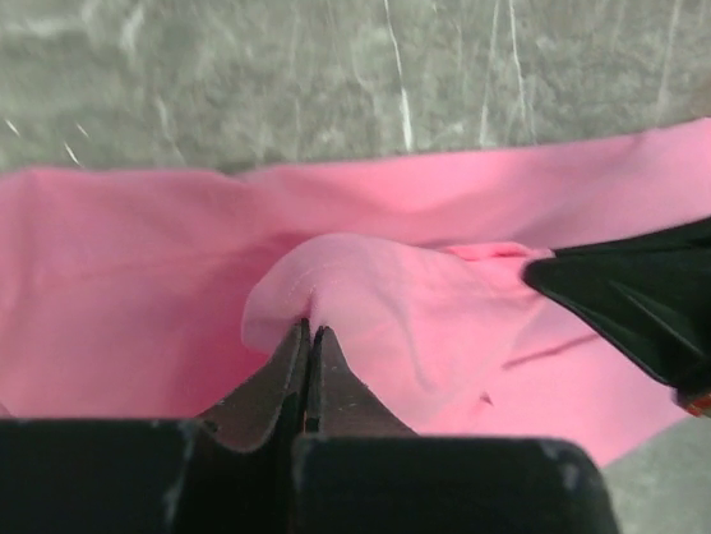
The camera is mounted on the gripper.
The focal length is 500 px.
(1) camera to the spot at pixel column 257, row 290 distance pls
I need it in mm. No need to be exact. Digits only.
Solution: 191
(2) Need the farther of the spot at pixel column 559, row 366 and the spot at pixel column 88, row 463 from the camera.
Solution: spot at pixel column 559, row 366
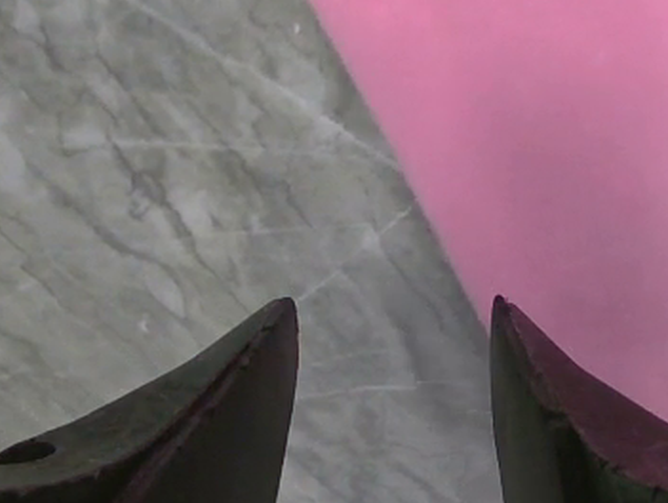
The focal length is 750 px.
(3) camera to the spot at pixel column 94, row 88 distance pls
I need it in mm. No need to be exact. Digits only.
Solution: 173
(4) Need the farther of the spot at pixel column 387, row 149 and the spot at pixel column 621, row 414 from the camera.
Solution: spot at pixel column 387, row 149
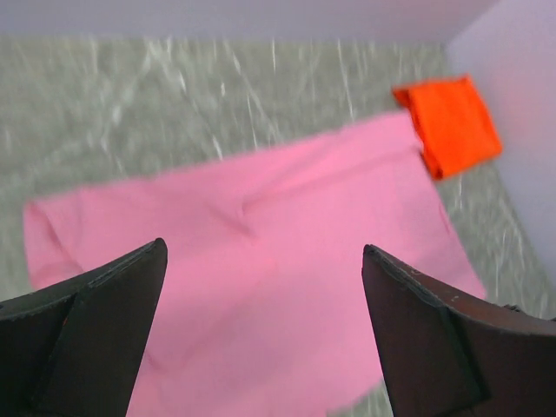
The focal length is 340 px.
(5) camera to the spot at pixel column 305, row 104 distance pls
I need it in mm. No need to be exact. Digits only.
Solution: 574
(6) Need the farther of the spot at pixel column 109, row 316 and the spot at pixel column 272, row 297 from the camera.
Solution: spot at pixel column 272, row 297
